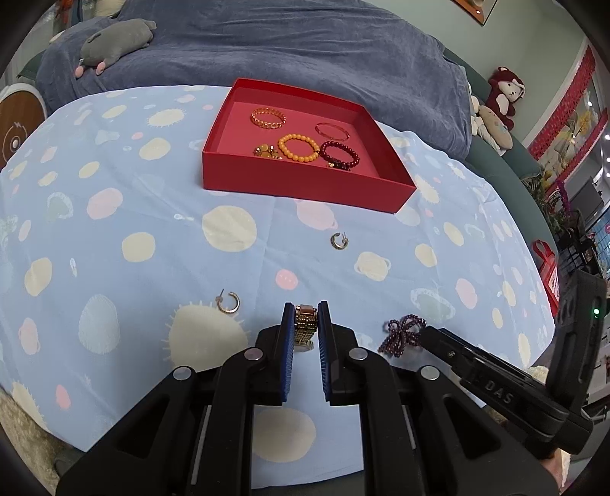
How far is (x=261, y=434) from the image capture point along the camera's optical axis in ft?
0.405

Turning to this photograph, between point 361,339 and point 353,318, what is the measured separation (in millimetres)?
20

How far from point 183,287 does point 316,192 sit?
16.3cm

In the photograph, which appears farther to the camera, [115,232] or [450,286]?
[450,286]

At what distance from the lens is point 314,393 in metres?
0.151

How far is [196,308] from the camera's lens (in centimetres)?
16.2

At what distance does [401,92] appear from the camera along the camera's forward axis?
933mm

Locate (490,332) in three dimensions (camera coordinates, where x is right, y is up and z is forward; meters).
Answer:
(0.254, -0.116, 0.232)

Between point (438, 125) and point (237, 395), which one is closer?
point (237, 395)

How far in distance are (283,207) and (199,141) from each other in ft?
0.510

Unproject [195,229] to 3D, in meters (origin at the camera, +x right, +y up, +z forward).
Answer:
(-0.100, 0.016, 0.197)

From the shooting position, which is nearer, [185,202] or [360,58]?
[185,202]

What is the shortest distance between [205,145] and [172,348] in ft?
0.578

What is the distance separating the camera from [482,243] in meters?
0.340

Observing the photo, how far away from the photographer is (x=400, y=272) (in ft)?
0.789

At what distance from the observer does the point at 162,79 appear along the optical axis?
0.576 m

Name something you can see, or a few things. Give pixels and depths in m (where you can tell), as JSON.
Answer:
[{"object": "red box", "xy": [305, 191], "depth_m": 0.245}, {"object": "gold link watch", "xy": [305, 326], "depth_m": 0.125}, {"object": "blue blanket", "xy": [267, 46]}, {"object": "grey plush toy", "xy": [118, 38]}]

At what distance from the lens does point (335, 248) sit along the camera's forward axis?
23.2 centimetres
